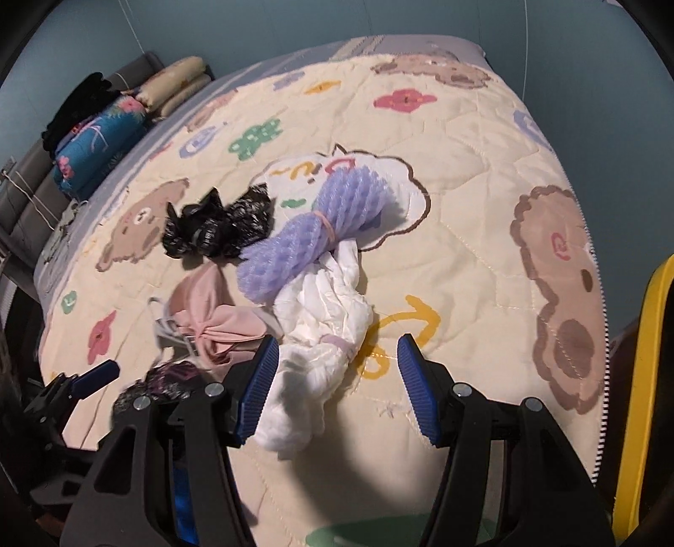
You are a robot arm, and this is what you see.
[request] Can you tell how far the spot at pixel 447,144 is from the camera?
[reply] About 22.1 cm.
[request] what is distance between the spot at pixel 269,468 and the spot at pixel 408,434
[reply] About 8.5 cm.
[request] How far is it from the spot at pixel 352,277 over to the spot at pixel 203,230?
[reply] About 15.6 cm.
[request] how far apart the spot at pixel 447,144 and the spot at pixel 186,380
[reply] About 30.0 cm.
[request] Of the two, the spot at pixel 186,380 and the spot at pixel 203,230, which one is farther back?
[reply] The spot at pixel 203,230.
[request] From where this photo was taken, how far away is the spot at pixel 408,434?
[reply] About 11.3 cm.
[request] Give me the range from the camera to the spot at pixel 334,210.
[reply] About 17.0 cm.
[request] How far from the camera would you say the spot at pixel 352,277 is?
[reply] About 16.5 cm.
